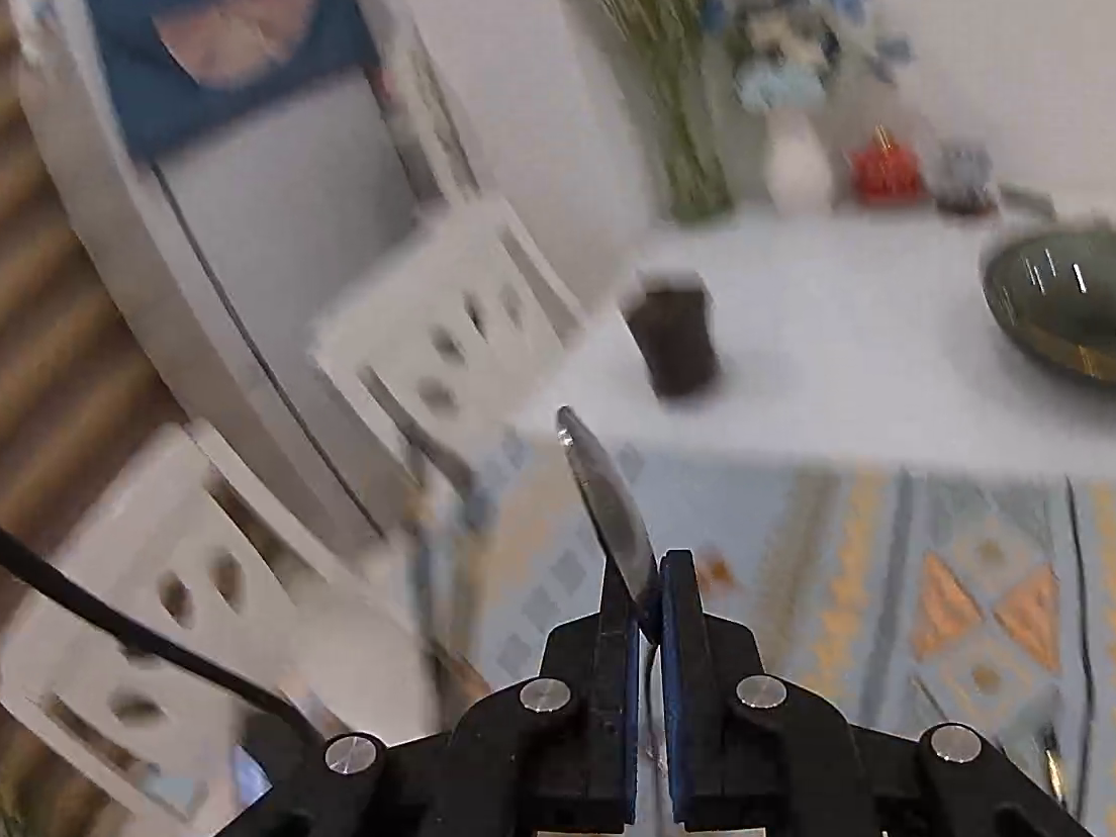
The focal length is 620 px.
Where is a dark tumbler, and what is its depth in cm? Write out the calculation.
Location: (675, 338)
Edges: (660, 273), (682, 398)
Size in the image = sqrt((682 - 660)^2 + (398 - 273)^2) = 127 px
Actual size: about 11.6 cm
Distance from the camera = focal length * actual size / size in the image = 620 * 11.6 / 127 = 56.6 cm
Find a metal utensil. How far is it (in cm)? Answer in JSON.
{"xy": [607, 492], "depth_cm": 12.1}
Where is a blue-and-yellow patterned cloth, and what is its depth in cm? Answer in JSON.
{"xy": [985, 585], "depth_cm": 34.6}
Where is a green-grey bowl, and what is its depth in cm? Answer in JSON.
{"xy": [1112, 311], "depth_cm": 46.6}
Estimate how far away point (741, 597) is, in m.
0.40
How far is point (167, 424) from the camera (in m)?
1.21
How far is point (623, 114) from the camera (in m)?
0.80
